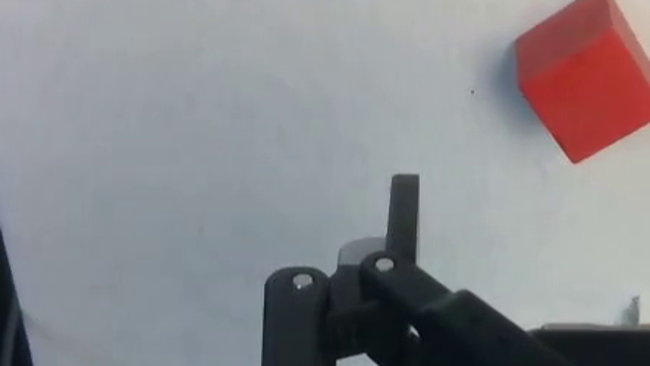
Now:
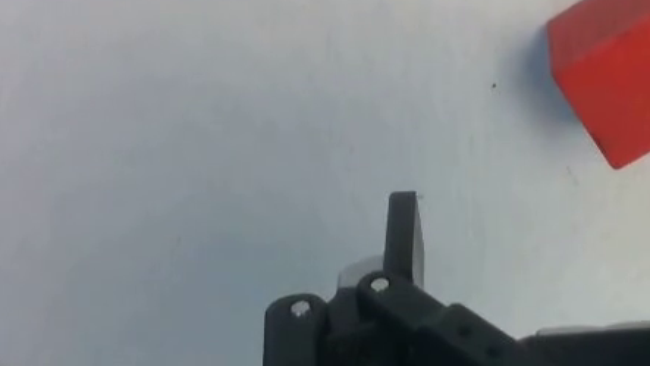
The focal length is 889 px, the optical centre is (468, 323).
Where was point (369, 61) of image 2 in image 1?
[365, 71]
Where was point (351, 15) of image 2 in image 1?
[350, 33]
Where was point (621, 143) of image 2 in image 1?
[578, 142]
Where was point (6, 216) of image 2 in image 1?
[51, 207]
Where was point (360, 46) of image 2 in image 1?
[358, 59]
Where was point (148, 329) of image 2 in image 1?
[175, 304]
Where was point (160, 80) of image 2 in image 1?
[187, 89]
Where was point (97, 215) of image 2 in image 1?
[131, 205]
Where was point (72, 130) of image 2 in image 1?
[110, 132]
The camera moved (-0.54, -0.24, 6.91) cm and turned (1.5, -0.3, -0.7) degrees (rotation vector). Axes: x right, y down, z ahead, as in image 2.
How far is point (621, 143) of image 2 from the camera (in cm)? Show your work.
In image 1: (578, 142)
Lens distortion: small
With the camera's turn undone = (578, 142) rotated by (-1.5, 0.3, 0.7) degrees = (584, 167)
Shift in x = 584 - 621 = -37 px
Pixels from centre = 584 - 468 = 116 px
Depth = (focal length × move right - pixels from centre × move ahead) / shift = (889 × (-0.54) - 116 × 6.91) / (-37) = (-480.06 - 801.56) / (-37) = -1281.62 / (-37) = 34.6 cm
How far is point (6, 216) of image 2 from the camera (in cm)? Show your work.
In image 1: (51, 207)
Lens distortion: small
With the camera's turn undone = (51, 207) rotated by (-1.5, 0.3, 0.7) degrees = (59, 226)
Shift in x = 59 - 6 = 53 px
Pixels from centre = 59 - 468 = -409 px
Depth = (focal length × move right - pixels from centre × move ahead) / shift = (889 × (-0.54) - (-409) × 6.91) / 53 = (-480.06 - (-2826.19)) / 53 = 2346.13 / 53 = 44.3 cm
